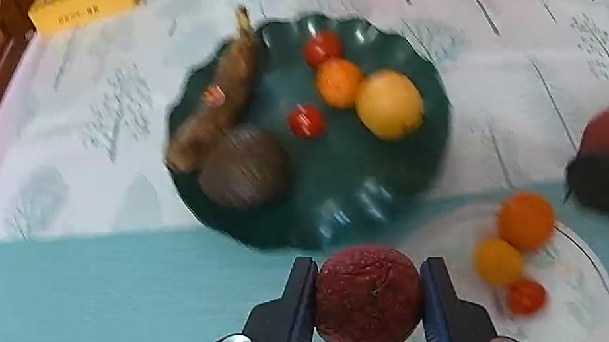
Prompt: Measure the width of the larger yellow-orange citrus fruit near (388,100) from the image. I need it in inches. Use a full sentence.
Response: Measured across, the larger yellow-orange citrus fruit near (388,100) comes to 2.0 in.

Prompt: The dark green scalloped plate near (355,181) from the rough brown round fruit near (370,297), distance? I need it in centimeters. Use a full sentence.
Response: Measured point to point, the dark green scalloped plate near (355,181) and the rough brown round fruit near (370,297) are 21.8 cm apart.

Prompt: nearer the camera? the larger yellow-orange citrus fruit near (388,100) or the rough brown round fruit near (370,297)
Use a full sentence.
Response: Between the larger yellow-orange citrus fruit near (388,100) and the rough brown round fruit near (370,297), the lens is nearest to the rough brown round fruit.

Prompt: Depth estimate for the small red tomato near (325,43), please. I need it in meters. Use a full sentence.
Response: In camera coordinates, the small red tomato near (325,43) has a depth of 0.360 m.

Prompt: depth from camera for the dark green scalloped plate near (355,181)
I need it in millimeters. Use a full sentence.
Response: The dark green scalloped plate near (355,181) has a depth from the camera of 318 mm.

